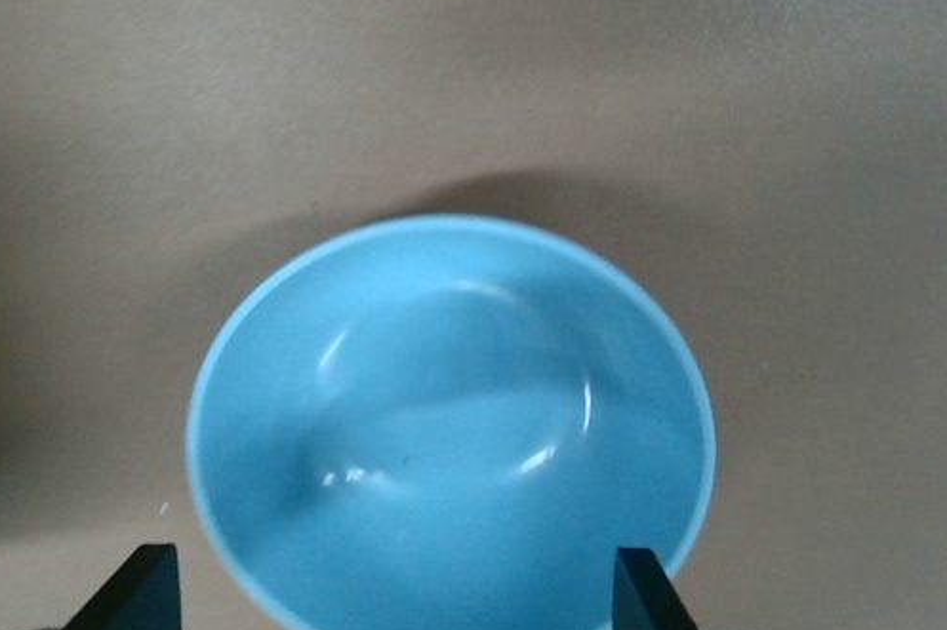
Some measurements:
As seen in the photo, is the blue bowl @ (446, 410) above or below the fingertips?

In the photo, the blue bowl @ (446, 410) is above the fingertips.

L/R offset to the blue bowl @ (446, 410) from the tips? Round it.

1 centimeter to the right.

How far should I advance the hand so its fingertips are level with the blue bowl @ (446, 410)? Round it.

7 centimeters.

